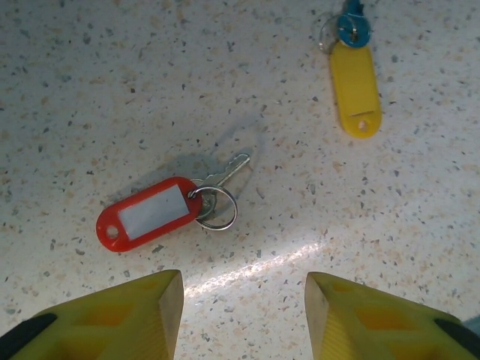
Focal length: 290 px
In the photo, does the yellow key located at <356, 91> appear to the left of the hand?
no
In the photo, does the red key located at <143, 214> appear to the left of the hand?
yes
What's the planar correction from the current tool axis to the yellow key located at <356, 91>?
5.3 cm to the right / 4.7 cm up
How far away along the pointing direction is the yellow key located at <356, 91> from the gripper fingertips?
7.7 cm
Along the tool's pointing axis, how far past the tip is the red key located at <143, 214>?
4.2 cm
